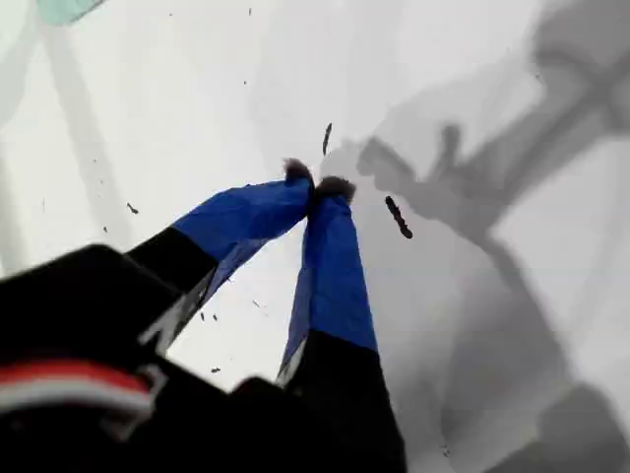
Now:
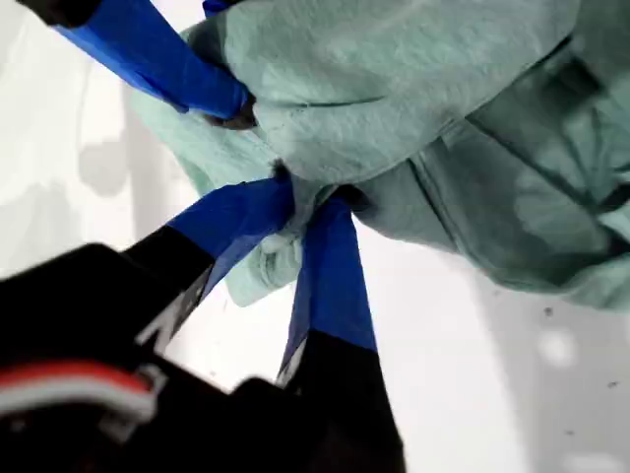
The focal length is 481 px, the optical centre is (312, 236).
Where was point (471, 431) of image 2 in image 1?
[201, 160]
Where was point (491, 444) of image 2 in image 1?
[218, 161]
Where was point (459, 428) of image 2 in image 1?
[193, 165]
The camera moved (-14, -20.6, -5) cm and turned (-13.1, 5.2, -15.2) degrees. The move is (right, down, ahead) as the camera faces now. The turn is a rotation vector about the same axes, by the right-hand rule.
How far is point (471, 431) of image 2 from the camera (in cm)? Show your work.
Same point in image 1: (201, 160)
Lens distortion: small
With the camera's turn undone = (201, 160) rotated by (13.1, -5.2, 15.2) degrees = (186, 2)
Disparity in y = 2 - 431 = -429 px
Pixels from centre = 2 - 236 = -234 px
Depth = (focal length × move down - pixels from centre × move ahead) / disparity = (481 × (-20.6) - (-234) × (-5)) / (-429) = (-9908.6 - 1170) / (-429) = -11078.6 / (-429) = 25.8 cm
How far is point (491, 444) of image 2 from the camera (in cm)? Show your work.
Same point in image 1: (218, 161)
Lens distortion: small
With the camera's turn undone = (218, 161) rotated by (13.1, -5.2, 15.2) degrees = (204, 9)
Disparity in y = 9 - 444 = -435 px
Pixels from centre = 9 - 236 = -227 px
Depth = (focal length × move down - pixels from centre × move ahead) / disparity = (481 × (-20.6) - (-227) × (-5)) / (-435) = (-9908.6 - 1135) / (-435) = -11043.6 / (-435) = 25.4 cm
